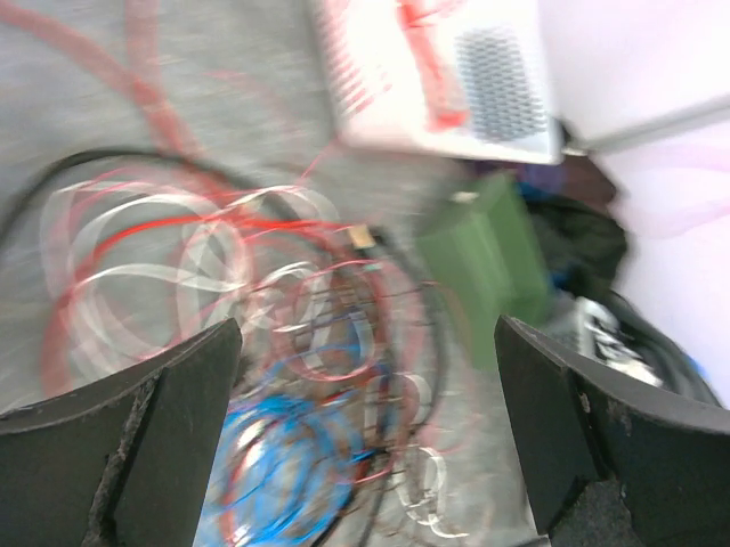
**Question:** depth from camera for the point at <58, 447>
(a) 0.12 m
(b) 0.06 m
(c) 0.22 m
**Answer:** b

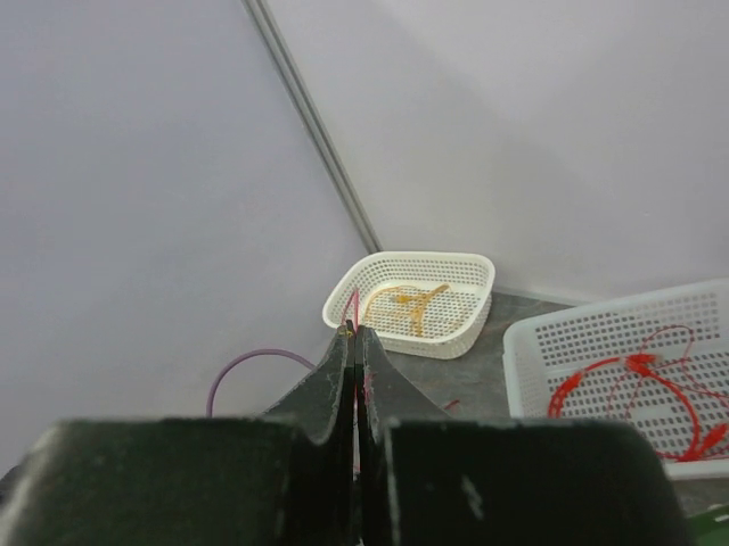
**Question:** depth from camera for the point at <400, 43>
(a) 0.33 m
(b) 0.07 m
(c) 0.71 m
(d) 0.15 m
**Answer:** c

